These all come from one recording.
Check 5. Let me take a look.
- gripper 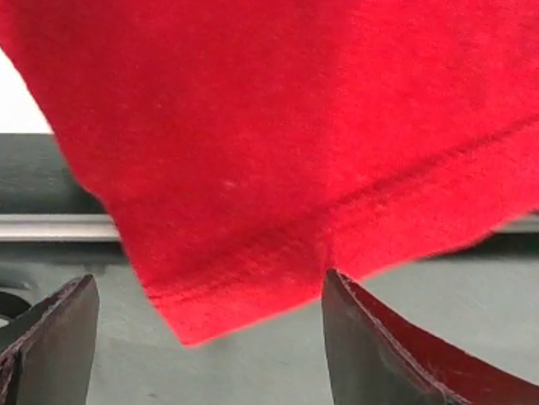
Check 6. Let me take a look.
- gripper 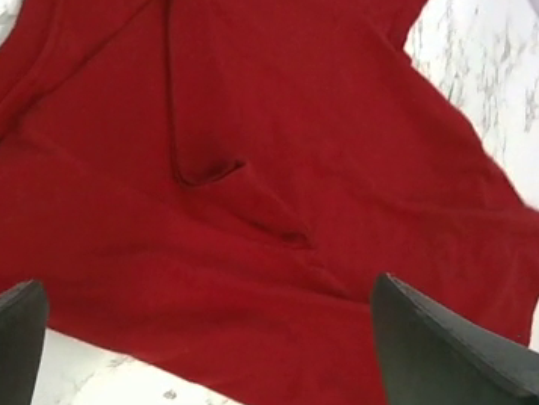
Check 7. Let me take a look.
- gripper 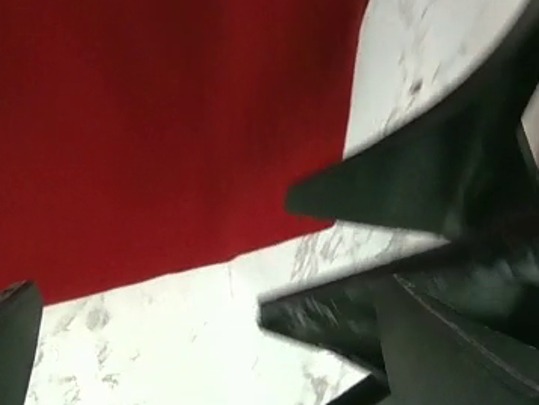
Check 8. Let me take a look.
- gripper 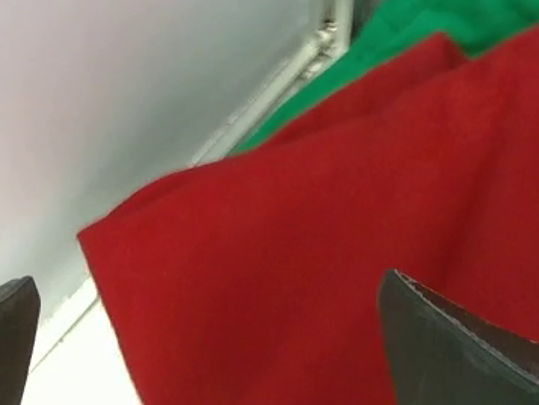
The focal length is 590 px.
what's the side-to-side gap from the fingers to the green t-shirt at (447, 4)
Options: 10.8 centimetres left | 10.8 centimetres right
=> 10.8 centimetres right
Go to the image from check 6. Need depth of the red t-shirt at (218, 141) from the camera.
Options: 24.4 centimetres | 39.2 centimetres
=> 39.2 centimetres
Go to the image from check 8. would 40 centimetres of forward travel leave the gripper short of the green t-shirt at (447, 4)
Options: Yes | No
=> No
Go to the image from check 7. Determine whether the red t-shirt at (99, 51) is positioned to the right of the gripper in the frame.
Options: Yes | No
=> No
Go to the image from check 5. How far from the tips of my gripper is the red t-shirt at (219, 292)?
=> 0.7 centimetres
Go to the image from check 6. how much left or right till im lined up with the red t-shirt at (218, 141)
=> 0.6 centimetres right
